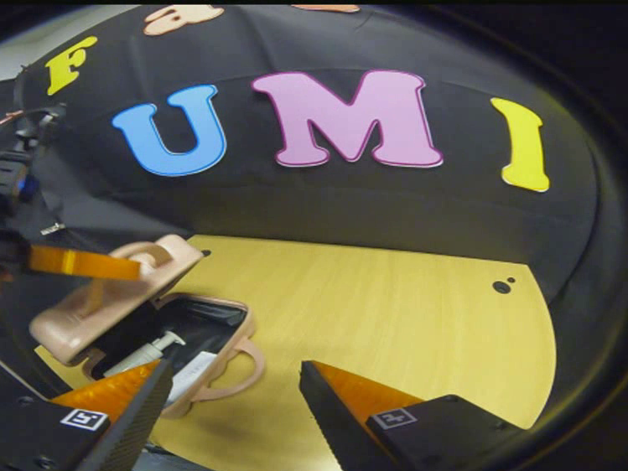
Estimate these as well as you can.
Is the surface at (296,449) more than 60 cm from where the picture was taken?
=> No.
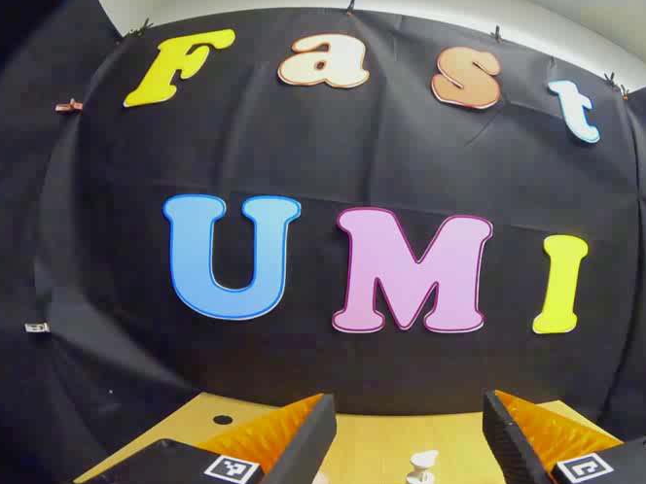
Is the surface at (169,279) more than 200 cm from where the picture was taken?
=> No.
